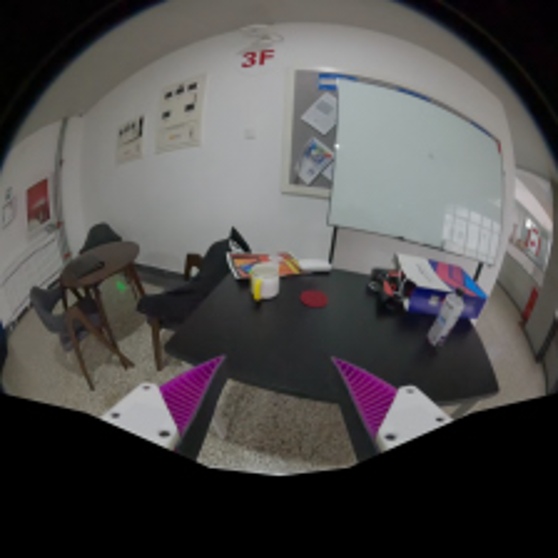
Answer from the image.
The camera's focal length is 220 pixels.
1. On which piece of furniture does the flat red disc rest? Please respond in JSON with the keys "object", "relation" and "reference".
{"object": "red disc", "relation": "on", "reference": "black table"}
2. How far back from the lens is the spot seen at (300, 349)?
0.51 metres.
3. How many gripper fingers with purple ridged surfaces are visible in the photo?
Two gripper fingers
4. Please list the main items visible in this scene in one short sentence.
The scene contains a black table, a whiteboard, a notice board, wall posters, chairs, a small round table, a mug, a red disc, a clear bottle and a blue box.
